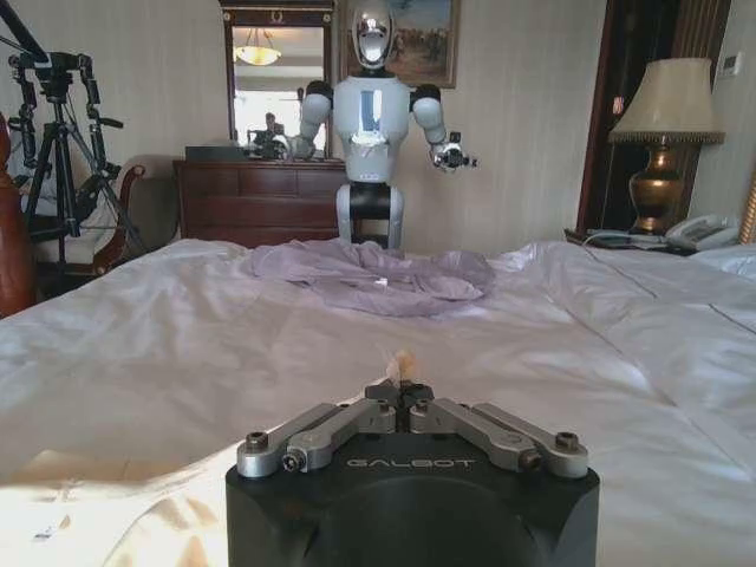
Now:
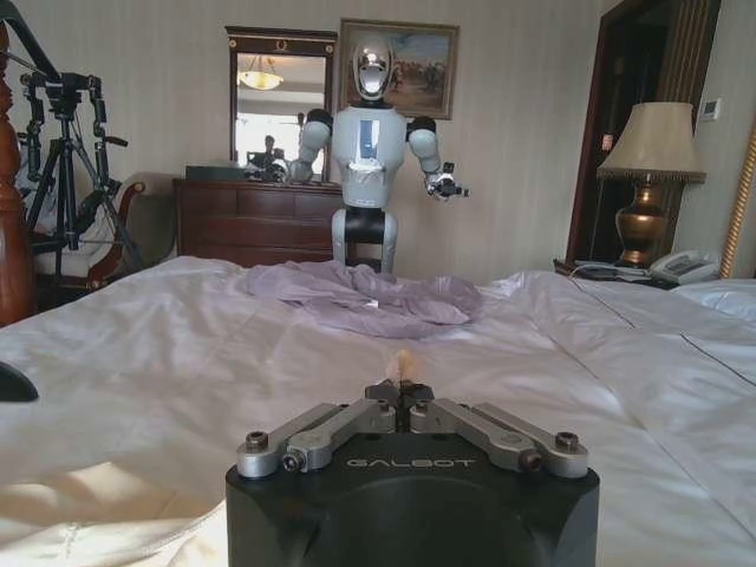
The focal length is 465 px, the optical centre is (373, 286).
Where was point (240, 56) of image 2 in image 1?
[235, 29]
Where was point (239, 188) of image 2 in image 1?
[240, 167]
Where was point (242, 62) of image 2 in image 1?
[238, 36]
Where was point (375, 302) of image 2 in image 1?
[383, 280]
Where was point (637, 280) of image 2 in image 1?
[652, 248]
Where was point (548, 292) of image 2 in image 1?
[563, 263]
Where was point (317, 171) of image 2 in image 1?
[319, 147]
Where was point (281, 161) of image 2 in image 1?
[282, 137]
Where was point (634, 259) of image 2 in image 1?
[649, 226]
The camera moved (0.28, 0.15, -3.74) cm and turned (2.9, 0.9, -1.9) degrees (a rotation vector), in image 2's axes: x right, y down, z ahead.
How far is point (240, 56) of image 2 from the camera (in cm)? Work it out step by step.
Same point in image 1: (235, 29)
Lens distortion: small
With the camera's turn undone = (235, 29) rotated by (-2.9, -0.9, 1.9) degrees = (239, 53)
Shift in y = 53 - 56 = -3 px, too small to triangulate
Depth by eye ≈ 312.7 cm
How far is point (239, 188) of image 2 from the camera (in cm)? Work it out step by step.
Same point in image 1: (240, 167)
Lens distortion: small
With the camera's turn undone = (240, 167) rotated by (-2.9, -0.9, 1.9) degrees = (237, 187)
Shift in x = 237 - 239 = -2 px, too small to triangulate
Depth by eye ≈ 289.1 cm
